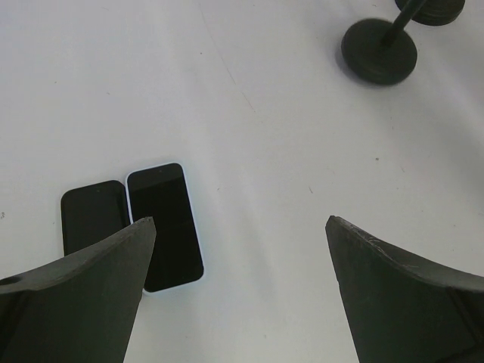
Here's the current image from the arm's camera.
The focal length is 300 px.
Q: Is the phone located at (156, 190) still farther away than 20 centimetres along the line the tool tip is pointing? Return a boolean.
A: False
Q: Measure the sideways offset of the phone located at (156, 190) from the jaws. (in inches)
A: 4 left
